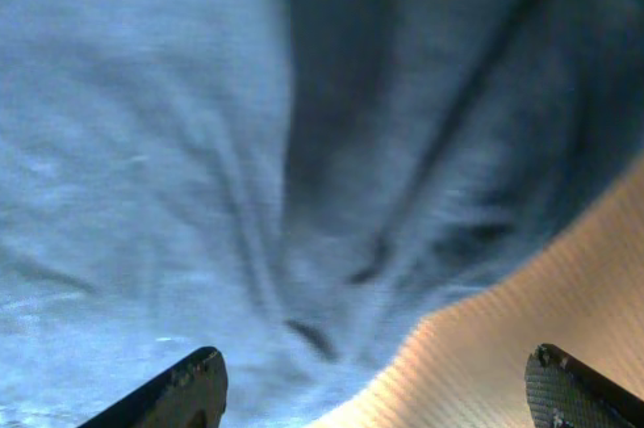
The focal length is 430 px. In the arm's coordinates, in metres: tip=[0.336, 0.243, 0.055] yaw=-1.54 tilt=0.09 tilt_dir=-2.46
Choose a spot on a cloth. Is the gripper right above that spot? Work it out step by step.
Cloth: at (271, 159)
Where the gripper would land: (367, 236)
Error right in the picture: about -0.030 m
Error up in the picture: about 0.025 m
Picture right, in the arm's axes = (cos(yaw), sin(yaw)) = (cos(-1.54), sin(-1.54)) = (0.031, -1.000)
Picture up, in the arm's axes = (-sin(yaw), cos(yaw)) = (1.000, 0.031)
Move = error right * picture right + error up * picture up = -0.030 * (0.031, -1.000) + 0.025 * (1.000, 0.031) = (0.024, 0.031) m
New position = tip + move = (0.336, 0.243) + (0.024, 0.031) = (0.360, 0.274) m
Length of the move = sqrt(0.024^2 + 0.031^2) = 0.039 m
Lined up (within 0.02 m)? 0.039 >= 0.02, so no
